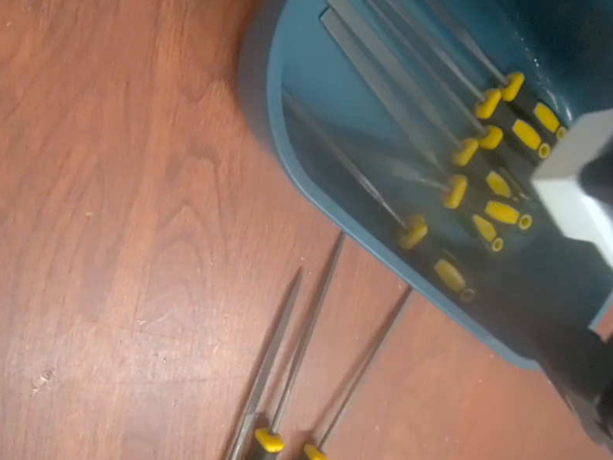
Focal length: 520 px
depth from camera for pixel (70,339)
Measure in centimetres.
Looks like 24 centimeters.
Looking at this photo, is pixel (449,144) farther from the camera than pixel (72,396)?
Yes.
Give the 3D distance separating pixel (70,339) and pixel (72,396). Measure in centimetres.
The distance is about 3 centimeters.
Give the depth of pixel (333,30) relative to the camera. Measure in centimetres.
Pixel (333,30) sits about 25 centimeters away.
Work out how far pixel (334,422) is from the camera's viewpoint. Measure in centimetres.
Roughly 32 centimeters.
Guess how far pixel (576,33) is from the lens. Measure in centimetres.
It's roughly 29 centimeters from the lens.
